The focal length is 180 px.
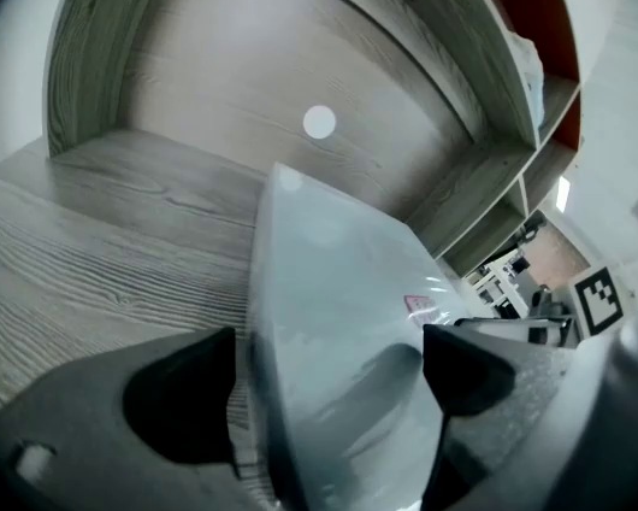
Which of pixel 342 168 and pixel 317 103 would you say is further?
pixel 342 168

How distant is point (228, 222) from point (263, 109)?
17.2 centimetres

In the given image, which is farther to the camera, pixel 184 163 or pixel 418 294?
pixel 184 163

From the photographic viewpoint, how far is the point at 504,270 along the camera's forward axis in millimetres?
1635

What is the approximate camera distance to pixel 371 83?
7.64 inches

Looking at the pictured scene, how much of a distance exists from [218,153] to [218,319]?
0.816 feet

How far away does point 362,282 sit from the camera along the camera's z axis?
0.342 feet

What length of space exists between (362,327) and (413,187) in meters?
0.370

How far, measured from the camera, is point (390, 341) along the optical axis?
0.087m

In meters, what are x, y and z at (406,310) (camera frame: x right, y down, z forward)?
(0.055, 0.036, 0.106)

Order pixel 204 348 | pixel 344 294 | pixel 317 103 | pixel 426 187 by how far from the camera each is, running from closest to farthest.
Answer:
pixel 204 348, pixel 344 294, pixel 317 103, pixel 426 187

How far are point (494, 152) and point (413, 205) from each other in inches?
8.43

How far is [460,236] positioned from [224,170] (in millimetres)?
425

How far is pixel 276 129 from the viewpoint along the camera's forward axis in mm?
231

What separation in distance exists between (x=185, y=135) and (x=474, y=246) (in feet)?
2.443

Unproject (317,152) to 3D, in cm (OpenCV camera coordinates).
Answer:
(-0.5, -16.6, 26.7)

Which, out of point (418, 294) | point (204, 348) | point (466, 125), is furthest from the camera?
point (466, 125)

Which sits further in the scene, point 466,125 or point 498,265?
point 498,265

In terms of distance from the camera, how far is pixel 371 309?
96 mm

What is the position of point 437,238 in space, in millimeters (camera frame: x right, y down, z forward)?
(251, -35, 338)

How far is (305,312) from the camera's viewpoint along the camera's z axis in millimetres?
77

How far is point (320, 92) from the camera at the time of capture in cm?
20.0

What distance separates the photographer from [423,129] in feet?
0.830
